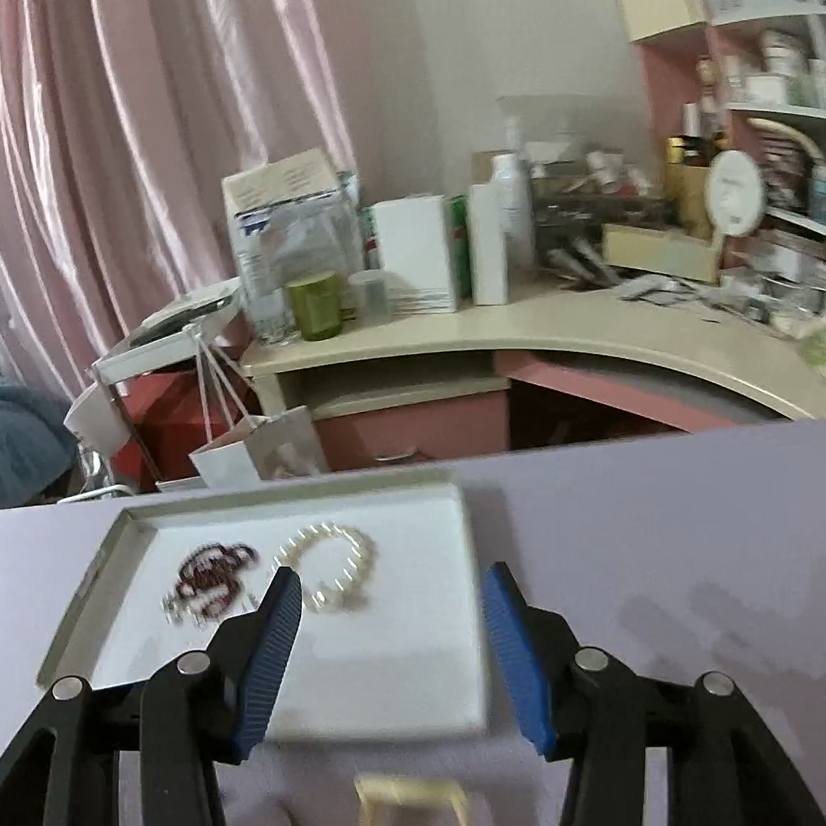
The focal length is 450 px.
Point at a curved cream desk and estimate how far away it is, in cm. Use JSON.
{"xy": [539, 331], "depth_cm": 58.5}
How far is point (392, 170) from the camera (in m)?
0.816
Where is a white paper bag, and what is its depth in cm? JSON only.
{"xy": [256, 452], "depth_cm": 63.3}
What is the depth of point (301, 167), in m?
0.661
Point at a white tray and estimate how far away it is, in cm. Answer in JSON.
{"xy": [380, 679], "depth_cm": 22.8}
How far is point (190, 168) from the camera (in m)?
0.734
